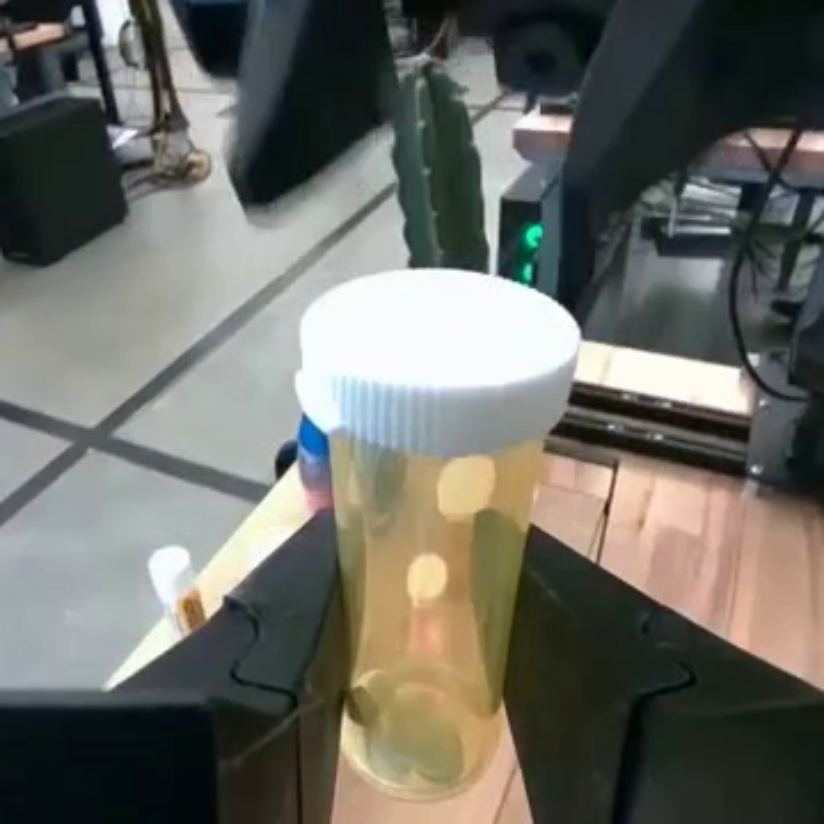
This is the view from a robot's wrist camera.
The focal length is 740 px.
### Before the grasp: does the white cap seen at (440, 346) fit within a 6 cm grip aperture?
[1] No [2] Yes
2

### please estimate depth for the white cap seen at (440, 346)
[1] 1.5 cm [2] 3.4 cm [3] 16.0 cm [4] 7.4 cm
4

